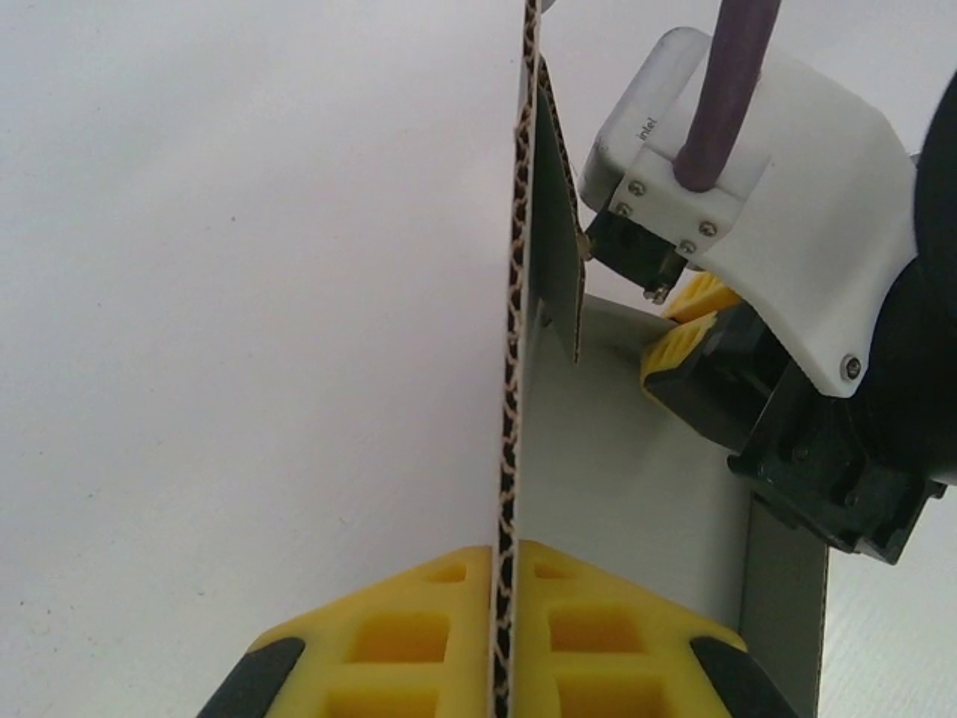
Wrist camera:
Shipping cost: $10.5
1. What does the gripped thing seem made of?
Corrugated cardboard
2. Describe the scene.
Yellow gripper fingers hold the edge of a cardboard piece over a pale, plain surface. On the right, another robot arm with a white camera mount, a purple cable and black and yellow gripper parts reaches in near the cardboard.
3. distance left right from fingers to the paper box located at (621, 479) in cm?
right: 5.5 centimeters
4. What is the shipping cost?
The shipping cost is $10.5.
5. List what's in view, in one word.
Robotics
